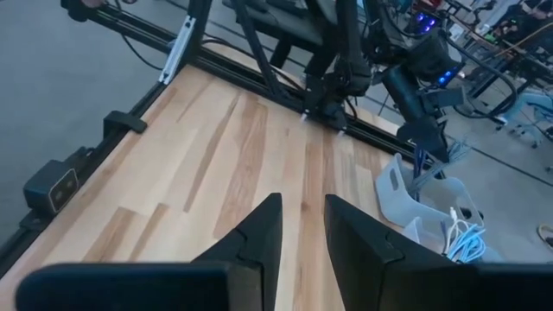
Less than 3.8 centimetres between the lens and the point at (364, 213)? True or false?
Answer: false
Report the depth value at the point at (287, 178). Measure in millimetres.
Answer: 541 millimetres.
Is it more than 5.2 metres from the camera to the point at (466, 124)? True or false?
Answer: false
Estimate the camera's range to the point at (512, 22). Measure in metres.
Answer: Approximately 3.475 metres.
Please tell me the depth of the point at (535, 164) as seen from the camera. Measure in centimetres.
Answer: It's 342.4 centimetres away.
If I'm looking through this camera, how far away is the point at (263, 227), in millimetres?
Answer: The point at (263, 227) sits about 76 millimetres away.
